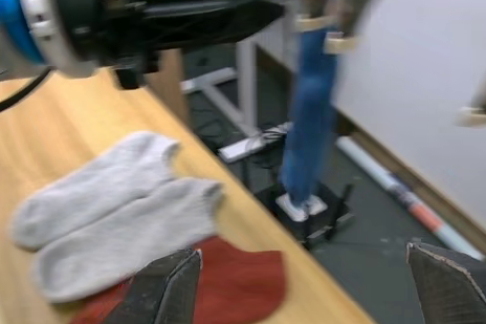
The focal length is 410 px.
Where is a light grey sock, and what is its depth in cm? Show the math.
Location: (94, 258)
Edges: (38, 286), (220, 192)
Span in the image = √((220 − 38)² + (286 − 192)²) = 205 px
True span ≈ 18.7 cm
Depth = focal length × true span / span in the image = 410 × 18.7 / 205 = 37.4 cm
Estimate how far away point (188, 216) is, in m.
0.402
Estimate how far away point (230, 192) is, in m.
0.437
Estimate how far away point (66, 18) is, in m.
0.204
